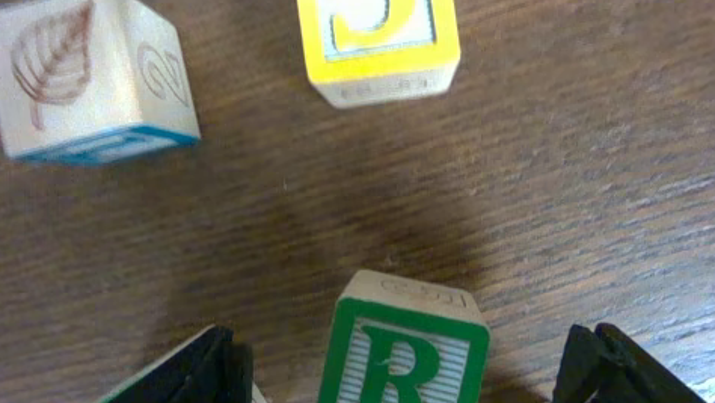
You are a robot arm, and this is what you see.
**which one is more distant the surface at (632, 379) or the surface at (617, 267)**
the surface at (617, 267)

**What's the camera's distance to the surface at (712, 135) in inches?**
approx. 4.7 inches

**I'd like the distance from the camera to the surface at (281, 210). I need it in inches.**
approx. 5.3 inches

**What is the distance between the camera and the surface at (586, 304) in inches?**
approx. 4.9 inches

